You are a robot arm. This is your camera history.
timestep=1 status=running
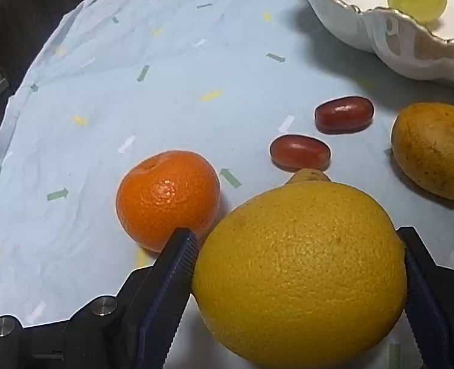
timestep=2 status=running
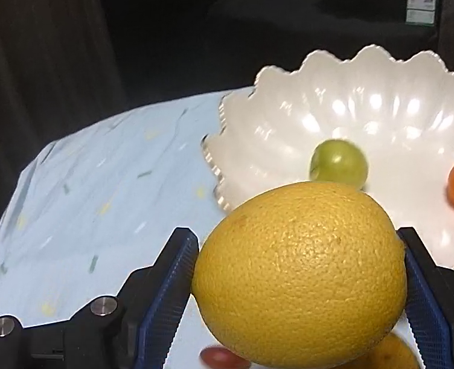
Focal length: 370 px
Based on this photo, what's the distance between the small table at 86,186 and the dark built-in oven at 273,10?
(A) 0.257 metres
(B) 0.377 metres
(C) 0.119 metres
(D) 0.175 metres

B

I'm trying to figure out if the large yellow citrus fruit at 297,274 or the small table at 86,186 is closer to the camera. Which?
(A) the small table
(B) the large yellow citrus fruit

B

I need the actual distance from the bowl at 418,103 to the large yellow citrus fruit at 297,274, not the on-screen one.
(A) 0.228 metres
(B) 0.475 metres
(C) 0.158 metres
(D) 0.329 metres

D

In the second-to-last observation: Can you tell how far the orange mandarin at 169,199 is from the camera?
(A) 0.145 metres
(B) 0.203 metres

A

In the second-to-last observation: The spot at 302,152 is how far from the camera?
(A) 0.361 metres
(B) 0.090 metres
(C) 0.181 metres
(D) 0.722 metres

C

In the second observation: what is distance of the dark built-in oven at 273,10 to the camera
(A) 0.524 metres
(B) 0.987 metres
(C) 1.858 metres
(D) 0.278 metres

A

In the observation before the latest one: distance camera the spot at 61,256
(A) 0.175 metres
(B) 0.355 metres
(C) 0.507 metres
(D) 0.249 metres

A

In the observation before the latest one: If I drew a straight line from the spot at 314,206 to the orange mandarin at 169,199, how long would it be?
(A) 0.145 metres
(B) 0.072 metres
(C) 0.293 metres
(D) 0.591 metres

B

